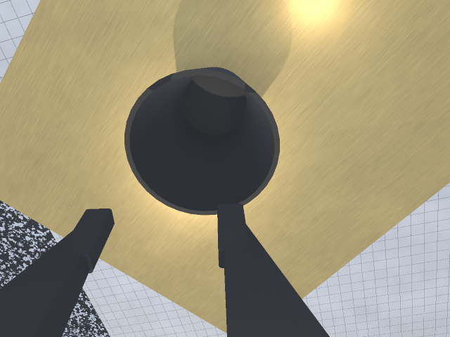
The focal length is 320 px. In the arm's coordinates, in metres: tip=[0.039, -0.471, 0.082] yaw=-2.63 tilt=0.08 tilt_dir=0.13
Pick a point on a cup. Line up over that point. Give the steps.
Cup: at (202, 140)
Going straight down, the gripper lands at: (206, 103)
Gap right in the picture ≈ -0.004 m
Gap up in the picture ≈ -0.028 m
Picture right, in the arm's axes = (cos(yaw), sin(yaw)) = (cos(-2.63), sin(-2.63)) = (-0.872, -0.490)
Picture up, in the arm's axes = (-sin(yaw), cos(yaw)) = (0.490, -0.872)
Move = gap right · picture right + gap up · picture up = -0.004 · (-0.872, -0.490) + (-0.028) · (0.490, -0.872) = (-0.010, 0.026) m
Target = tip + move = (0.039, -0.471) + (-0.010, 0.026) = (0.029, -0.445) m
Distance to move = √((-0.010)² + 0.026²) = 0.028 m
Lined up before the move (within 0.02 m)? 0.028 ≥ 0.02, so no
